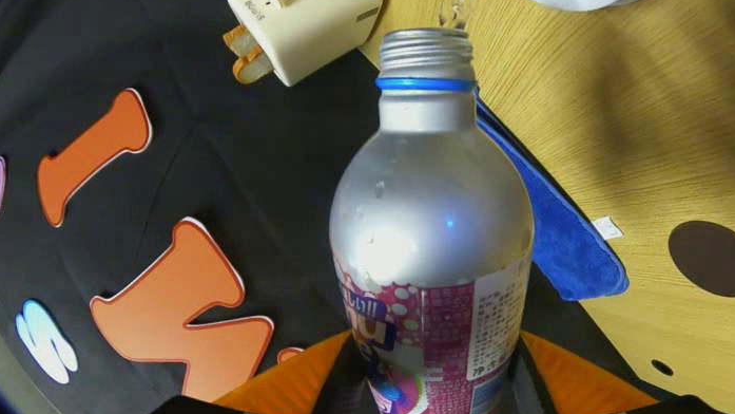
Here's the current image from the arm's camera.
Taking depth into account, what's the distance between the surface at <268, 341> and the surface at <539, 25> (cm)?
Approx. 60.6 cm.

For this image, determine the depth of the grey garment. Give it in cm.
Not found.

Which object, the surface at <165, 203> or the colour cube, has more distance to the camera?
Not found.

